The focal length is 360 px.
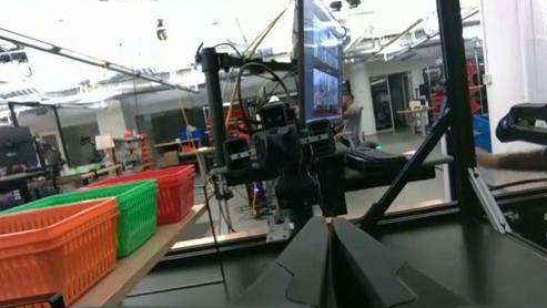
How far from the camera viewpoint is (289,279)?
6.6cm

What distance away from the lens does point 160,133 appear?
161.60 inches

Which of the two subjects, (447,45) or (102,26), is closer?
(447,45)

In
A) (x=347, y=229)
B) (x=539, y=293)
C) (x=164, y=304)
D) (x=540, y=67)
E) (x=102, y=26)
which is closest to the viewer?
(x=347, y=229)

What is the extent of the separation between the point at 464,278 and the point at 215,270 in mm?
359

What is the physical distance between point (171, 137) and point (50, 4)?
5.701 ft

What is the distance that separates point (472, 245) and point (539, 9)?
2.587m

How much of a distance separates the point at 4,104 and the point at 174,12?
2.062 metres

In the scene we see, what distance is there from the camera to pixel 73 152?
4.053m

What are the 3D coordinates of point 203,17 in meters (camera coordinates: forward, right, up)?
(3.986, -0.747, 1.475)

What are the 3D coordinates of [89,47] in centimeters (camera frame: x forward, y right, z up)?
(397.6, -195.1, 113.4)

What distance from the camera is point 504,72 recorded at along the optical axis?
247.4 cm

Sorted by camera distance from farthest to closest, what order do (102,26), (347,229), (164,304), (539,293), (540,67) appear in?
(102,26) → (540,67) → (164,304) → (539,293) → (347,229)

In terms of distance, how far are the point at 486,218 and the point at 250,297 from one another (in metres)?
0.603

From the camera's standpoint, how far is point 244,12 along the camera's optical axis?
13.027 feet

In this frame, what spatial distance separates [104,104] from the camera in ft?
13.452

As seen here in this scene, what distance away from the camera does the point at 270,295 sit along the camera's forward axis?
0.060 metres

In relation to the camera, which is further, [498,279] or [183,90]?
[183,90]

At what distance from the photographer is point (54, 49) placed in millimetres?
3950

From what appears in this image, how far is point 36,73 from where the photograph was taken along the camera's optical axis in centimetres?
406.9

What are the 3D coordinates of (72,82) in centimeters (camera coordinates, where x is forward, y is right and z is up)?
(410.0, -219.8, 78.1)

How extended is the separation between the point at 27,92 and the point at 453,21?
4594 mm

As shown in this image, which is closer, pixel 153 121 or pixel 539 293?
pixel 539 293
